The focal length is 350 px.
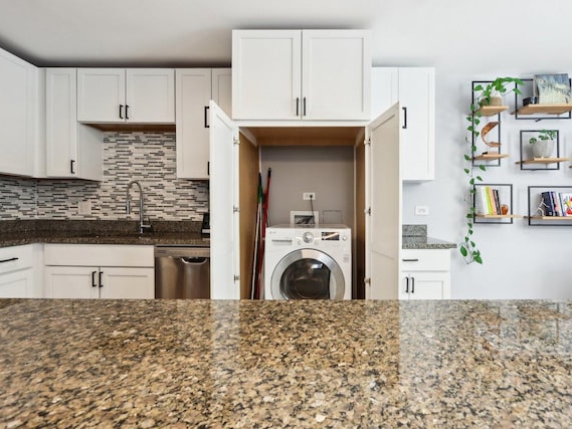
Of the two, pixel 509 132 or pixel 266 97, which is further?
pixel 509 132

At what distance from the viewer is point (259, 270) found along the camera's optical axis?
10.4ft

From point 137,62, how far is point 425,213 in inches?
114

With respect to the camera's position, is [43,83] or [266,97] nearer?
[266,97]

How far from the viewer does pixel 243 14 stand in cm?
229

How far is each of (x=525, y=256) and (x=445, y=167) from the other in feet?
3.71

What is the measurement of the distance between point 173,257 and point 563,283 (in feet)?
11.5

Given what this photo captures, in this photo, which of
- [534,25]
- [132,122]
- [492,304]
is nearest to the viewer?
[492,304]

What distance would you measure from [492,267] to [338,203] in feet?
5.15

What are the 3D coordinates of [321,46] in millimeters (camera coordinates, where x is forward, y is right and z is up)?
(2435, 246, 1167)

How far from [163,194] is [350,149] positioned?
72.1 inches

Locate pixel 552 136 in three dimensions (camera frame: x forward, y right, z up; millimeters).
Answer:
(3048, 2366, 696)

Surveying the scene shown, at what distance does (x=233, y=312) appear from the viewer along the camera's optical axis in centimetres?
69

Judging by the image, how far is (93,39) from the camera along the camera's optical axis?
2.67 meters

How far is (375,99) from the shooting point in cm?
289

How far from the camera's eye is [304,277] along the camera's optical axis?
2.73 metres

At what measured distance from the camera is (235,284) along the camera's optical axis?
250 centimetres

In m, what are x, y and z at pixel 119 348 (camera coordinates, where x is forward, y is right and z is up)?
(0.51, -0.24, -0.19)

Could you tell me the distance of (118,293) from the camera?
2.70 m

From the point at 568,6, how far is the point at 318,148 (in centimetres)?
203

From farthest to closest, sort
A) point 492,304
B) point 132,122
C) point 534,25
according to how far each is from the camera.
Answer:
point 132,122
point 534,25
point 492,304

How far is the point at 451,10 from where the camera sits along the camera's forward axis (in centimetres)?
220

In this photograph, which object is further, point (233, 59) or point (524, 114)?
point (524, 114)
